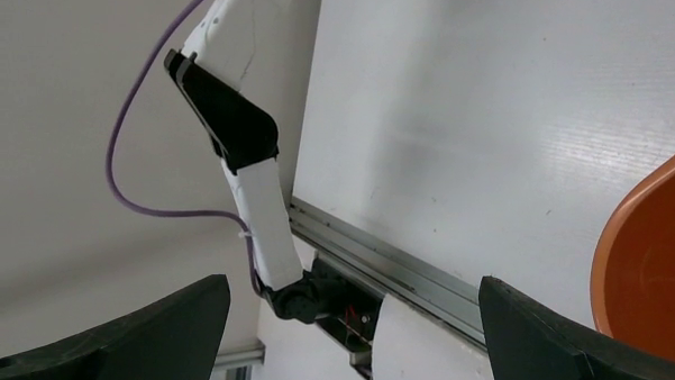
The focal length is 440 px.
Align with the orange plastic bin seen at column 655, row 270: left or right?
Right
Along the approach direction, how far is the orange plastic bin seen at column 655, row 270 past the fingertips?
2.8 inches
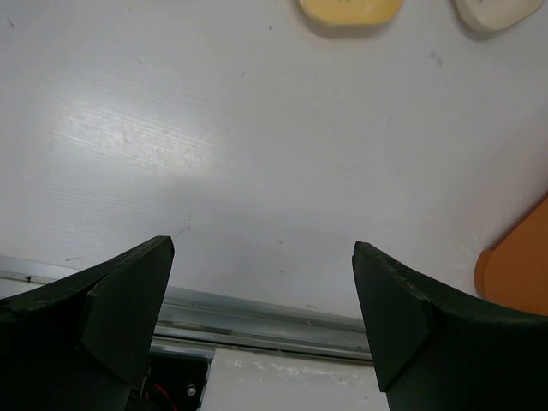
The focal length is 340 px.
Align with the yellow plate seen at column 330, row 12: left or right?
Right
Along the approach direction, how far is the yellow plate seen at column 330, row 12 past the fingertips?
14.5 inches
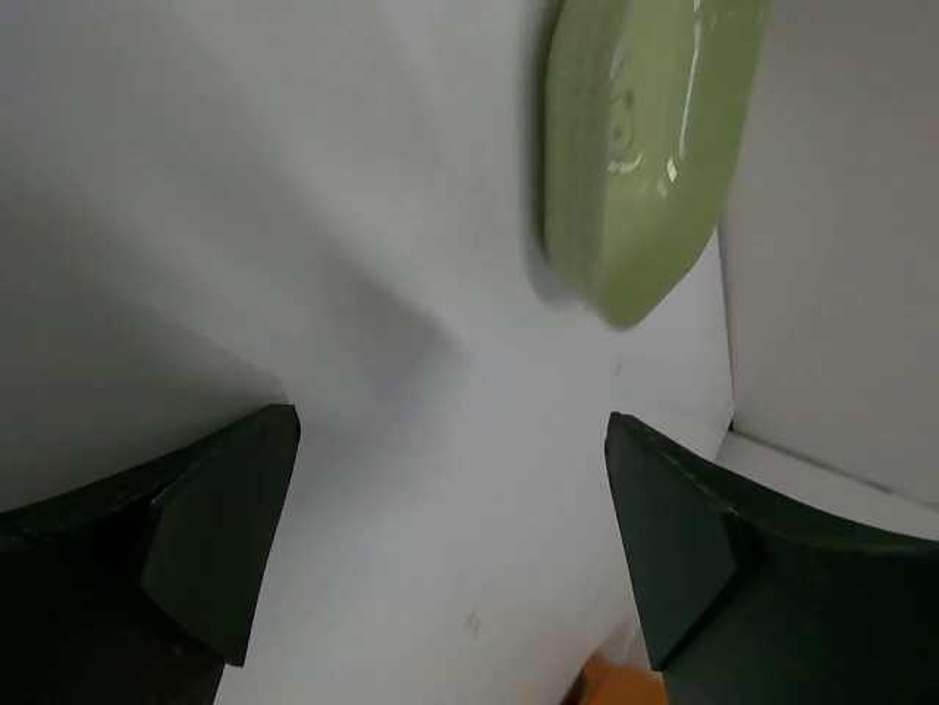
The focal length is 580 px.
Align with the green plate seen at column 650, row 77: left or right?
Right
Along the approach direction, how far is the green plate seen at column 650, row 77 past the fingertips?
6.3 inches
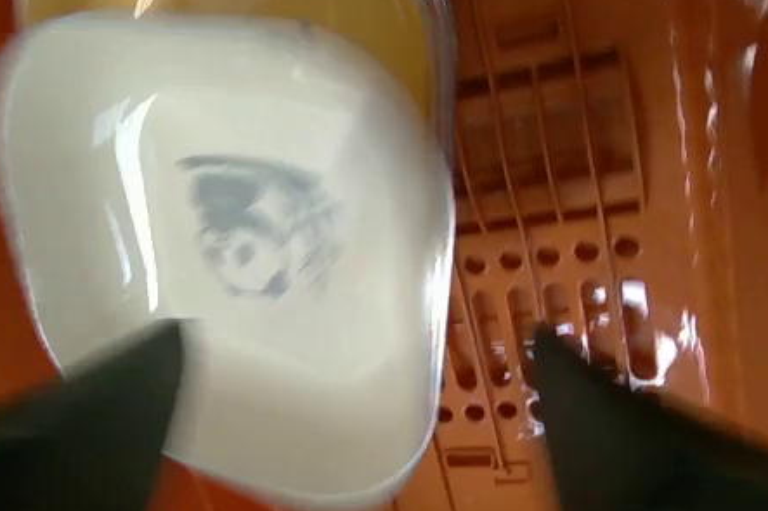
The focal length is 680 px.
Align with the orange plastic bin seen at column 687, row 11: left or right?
Right
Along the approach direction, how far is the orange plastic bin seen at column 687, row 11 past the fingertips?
5.5 inches
